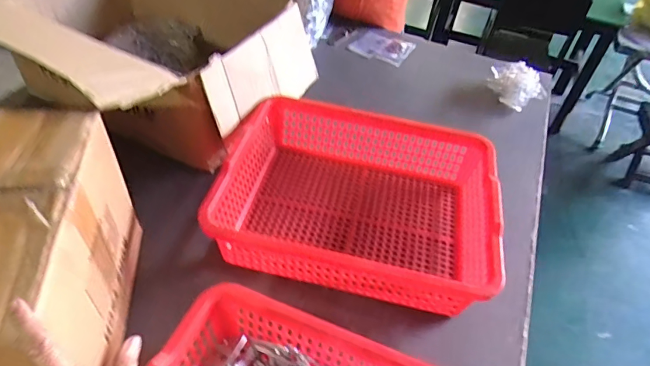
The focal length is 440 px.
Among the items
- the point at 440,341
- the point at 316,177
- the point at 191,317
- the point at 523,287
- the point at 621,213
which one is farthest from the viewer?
the point at 621,213

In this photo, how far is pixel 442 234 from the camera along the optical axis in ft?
2.83

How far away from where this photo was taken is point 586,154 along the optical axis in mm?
2408

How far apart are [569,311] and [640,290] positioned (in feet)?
1.20

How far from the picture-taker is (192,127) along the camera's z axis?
81.8 centimetres

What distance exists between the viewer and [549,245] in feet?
5.83

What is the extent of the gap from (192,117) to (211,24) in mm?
482

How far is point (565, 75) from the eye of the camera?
226.8cm

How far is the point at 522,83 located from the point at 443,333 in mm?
745

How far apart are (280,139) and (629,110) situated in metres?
2.28

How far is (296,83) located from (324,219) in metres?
0.35

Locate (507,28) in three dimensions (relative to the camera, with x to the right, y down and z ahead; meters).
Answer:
(0.946, -0.795, 2.264)

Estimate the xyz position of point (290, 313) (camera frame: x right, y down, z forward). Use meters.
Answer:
(-0.047, 0.175, 0.588)

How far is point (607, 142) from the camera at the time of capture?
7.756ft

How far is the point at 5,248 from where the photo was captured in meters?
0.43

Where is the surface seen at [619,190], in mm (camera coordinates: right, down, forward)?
(1381, 37, 2053)

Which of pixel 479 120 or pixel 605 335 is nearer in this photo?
pixel 479 120

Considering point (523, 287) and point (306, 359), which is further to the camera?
point (523, 287)

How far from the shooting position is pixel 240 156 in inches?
31.11

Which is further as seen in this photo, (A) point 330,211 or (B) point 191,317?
(A) point 330,211

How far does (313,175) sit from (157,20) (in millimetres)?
667

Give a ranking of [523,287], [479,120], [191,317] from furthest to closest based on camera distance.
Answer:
[479,120] → [523,287] → [191,317]

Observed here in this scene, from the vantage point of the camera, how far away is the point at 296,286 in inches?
29.56
